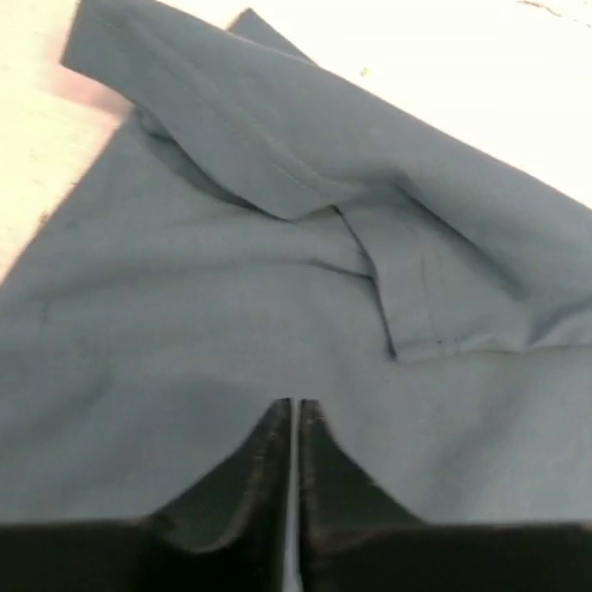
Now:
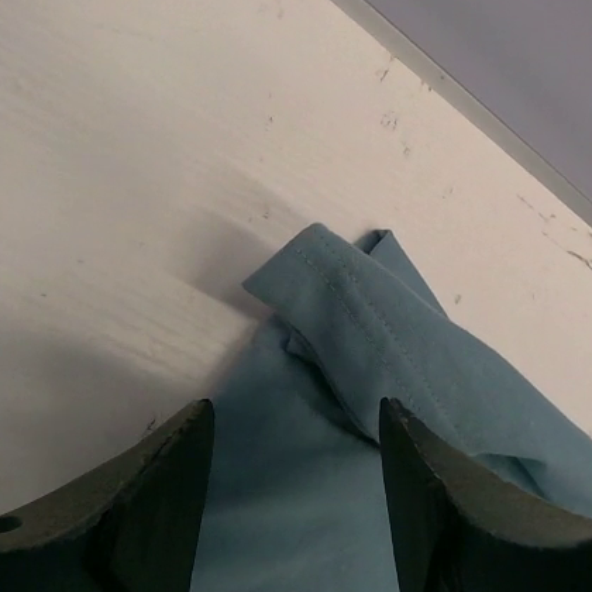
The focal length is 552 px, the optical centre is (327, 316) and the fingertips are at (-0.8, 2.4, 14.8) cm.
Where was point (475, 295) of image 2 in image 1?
[382, 61]
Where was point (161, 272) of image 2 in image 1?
[30, 91]
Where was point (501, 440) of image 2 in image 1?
[343, 155]
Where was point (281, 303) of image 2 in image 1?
[97, 71]
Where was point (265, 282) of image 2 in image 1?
[79, 55]
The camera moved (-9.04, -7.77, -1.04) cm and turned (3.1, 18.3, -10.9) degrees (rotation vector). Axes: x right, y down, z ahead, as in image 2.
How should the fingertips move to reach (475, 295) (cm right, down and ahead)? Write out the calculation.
Same point in image 1: (382, 61)
Lens distortion: small
Corrected for the turn = (382, 61) rotated by (-3.1, -18.3, 10.9) degrees = (250, 93)
Disparity in x = 250 - 475 = -225 px
Pixels from centre = 250 - 327 = -77 px
Depth = (focal length × move right - pixels from centre × move ahead) / disparity = (552 × (-9.04) - (-77) × (-1.04)) / (-225) = (-4990.08 - 80.08) / (-225) = -5070.16 / (-225) = 22.5 cm
Right of the camera = (x - centre x) × depth / focal length = (475 - 327) × 22.5 / 552 = 6.0 cm
Down from the camera = (y - centre y) × depth / focal length = (295 - 316) × 22.5 / 552 = -0.9 cm
Offset = (right, down, depth) - fingertips = (6.0, -0.9, 22.5) - (-0.8, 2.4, 14.8) = (6.8, -3.3, 7.7) cm
Between the fingers? no
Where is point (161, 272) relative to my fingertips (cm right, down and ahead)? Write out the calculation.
Same point in image 1: (30, 91)
Lens distortion: small
Corrected for the turn = (30, 91) rotated by (-3.1, -18.3, 10.9) degrees = (-177, -9)
Disparity in x = -177 - 161 = -338 px
Pixels from centre = -177 - 327 = -504 px
Depth = (focal length × move right - pixels from centre × move ahead) / disparity = (552 × (-9.04) - (-504) × (-1.04)) / (-338) = (-4990.08 - 524.16) / (-338) = -5514.24 / (-338) = 16.3 cm
Right of the camera = (x - centre x) × depth / focal length = (161 - 327) × 16.3 / 552 = -4.9 cm
Down from the camera = (y - centre y) × depth / focal length = (272 - 316) × 16.3 / 552 = -1.3 cm
Offset = (right, down, depth) - fingertips = (-4.9, -1.3, 16.3) - (-0.8, 2.4, 14.8) = (-4.1, -3.7, 1.5) cm
Between the fingers? no
